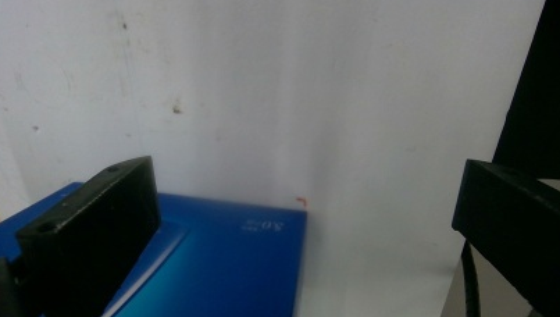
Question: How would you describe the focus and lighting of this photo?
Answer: The photo is slightly blurry and dimly lit, with soft shadows and a glare streak at the lower left.

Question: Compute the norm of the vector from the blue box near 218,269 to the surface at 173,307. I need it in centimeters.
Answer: About 4.0 cm.

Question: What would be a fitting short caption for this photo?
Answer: Gripper above a scuffed surface

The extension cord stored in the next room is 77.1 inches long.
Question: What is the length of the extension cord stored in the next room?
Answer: 77.1 inches

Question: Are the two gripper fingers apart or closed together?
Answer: Apart

